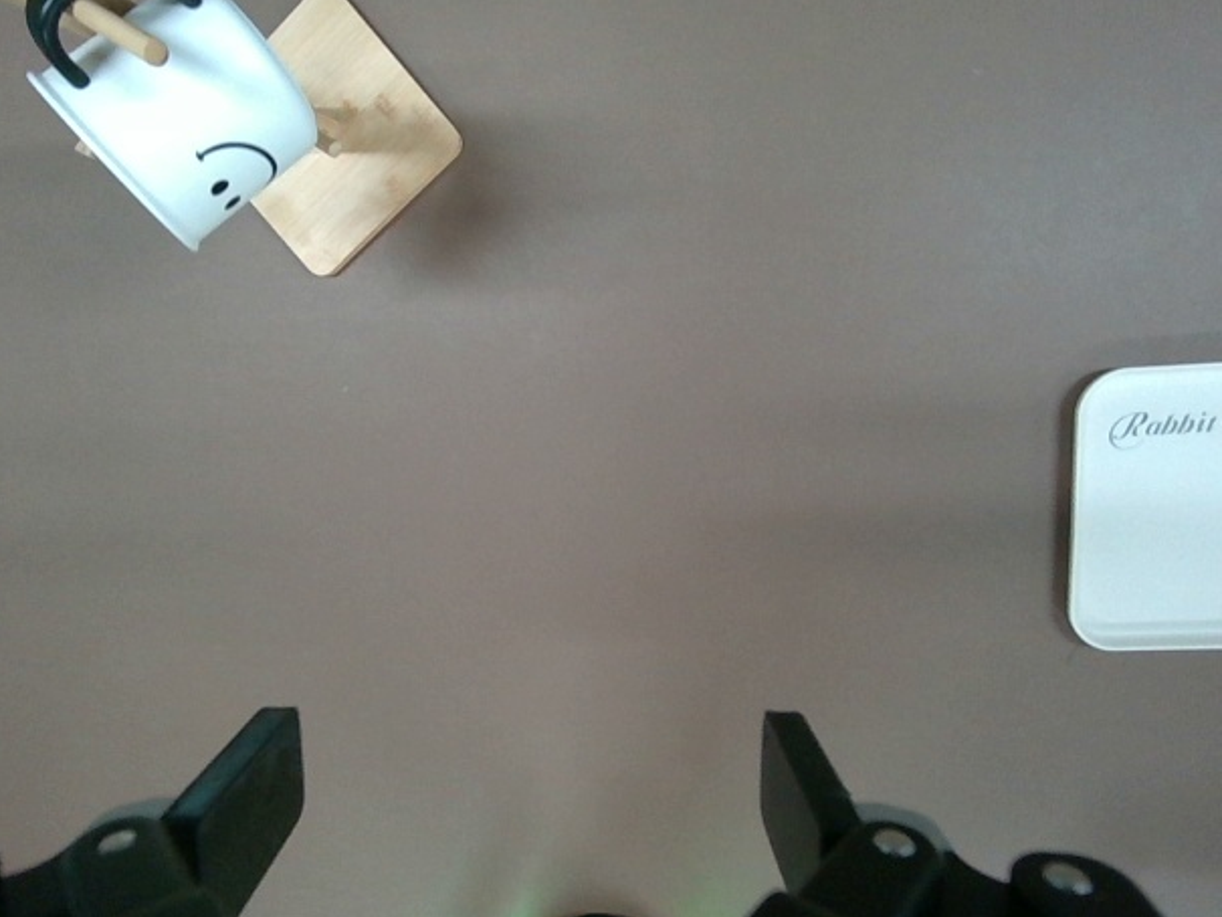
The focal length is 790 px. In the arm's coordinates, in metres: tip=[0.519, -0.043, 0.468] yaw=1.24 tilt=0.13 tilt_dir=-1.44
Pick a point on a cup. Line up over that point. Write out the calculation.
Cup: pixel (196, 134)
Going straight down, the gripper lands at: (635, 450)
Offset right in the picture ≈ -0.171 m
Offset up in the picture ≈ 0.178 m
Picture right, in the arm's axes = (cos(yaw), sin(yaw)) = (cos(1.24), sin(1.24)) = (0.325, 0.946)
Picture up, in the arm's axes = (-sin(yaw), cos(yaw)) = (-0.946, 0.325)
Move = offset right × picture right + offset up × picture up = -0.171 × (0.325, 0.946) + 0.178 × (-0.946, 0.325) = (-0.224, -0.104) m
Target = tip + move = (0.519, -0.043) + (-0.224, -0.104) = (0.295, -0.147) m
Length of the move = √((-0.224)² + (-0.104)²) = 0.247 m
Lined up before the move (within 0.02 m)? 0.247 ≥ 0.02, so no
